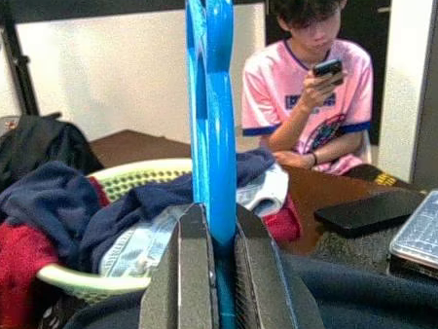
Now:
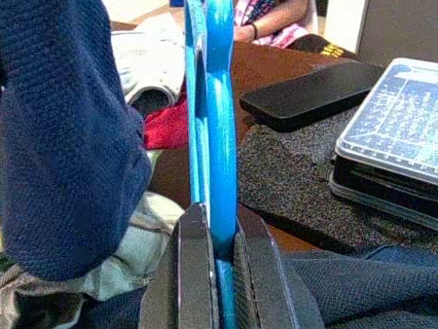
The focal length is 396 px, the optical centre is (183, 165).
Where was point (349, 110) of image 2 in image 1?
[400, 225]
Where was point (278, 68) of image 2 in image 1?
[341, 192]
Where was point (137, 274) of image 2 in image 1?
hidden
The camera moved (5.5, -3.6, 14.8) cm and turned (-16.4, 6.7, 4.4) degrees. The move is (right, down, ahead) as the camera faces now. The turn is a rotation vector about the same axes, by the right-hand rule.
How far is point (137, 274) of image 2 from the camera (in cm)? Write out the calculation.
Same point in image 1: hidden, so can't triangulate
Depth ≈ 17.8 cm
